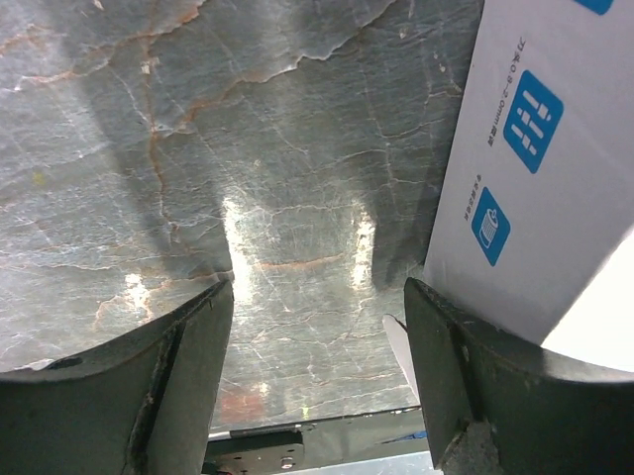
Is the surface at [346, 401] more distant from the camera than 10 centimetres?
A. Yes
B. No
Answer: A.
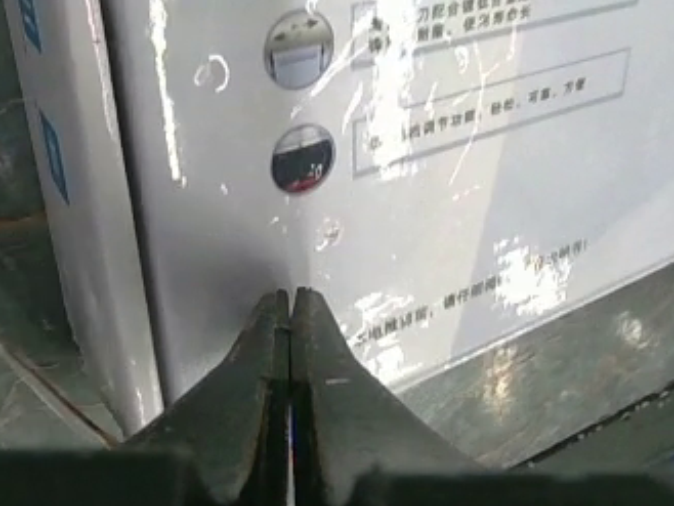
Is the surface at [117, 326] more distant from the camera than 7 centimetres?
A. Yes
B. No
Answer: A.
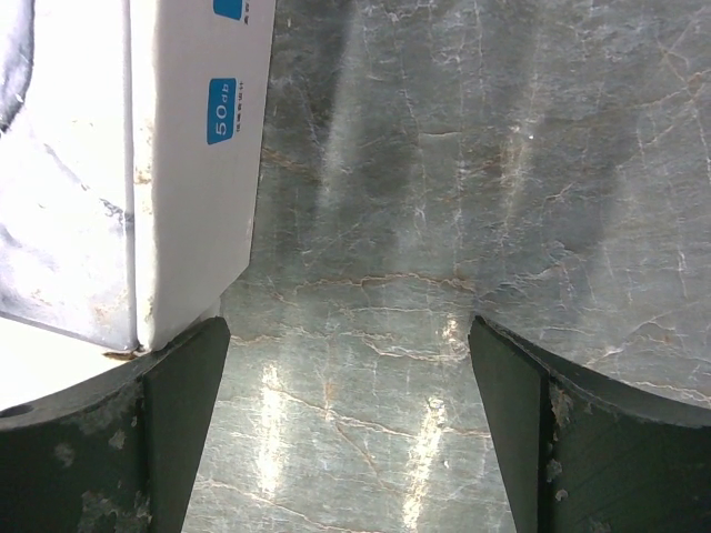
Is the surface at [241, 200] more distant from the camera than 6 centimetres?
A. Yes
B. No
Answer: A.
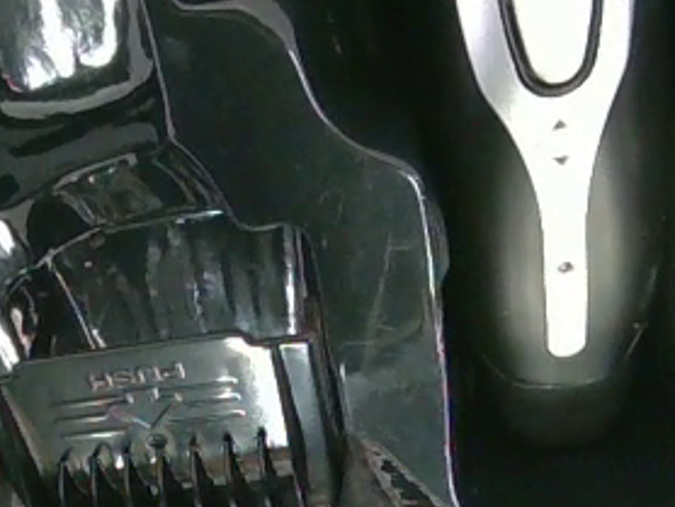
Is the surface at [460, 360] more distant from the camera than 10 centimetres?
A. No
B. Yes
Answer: B.
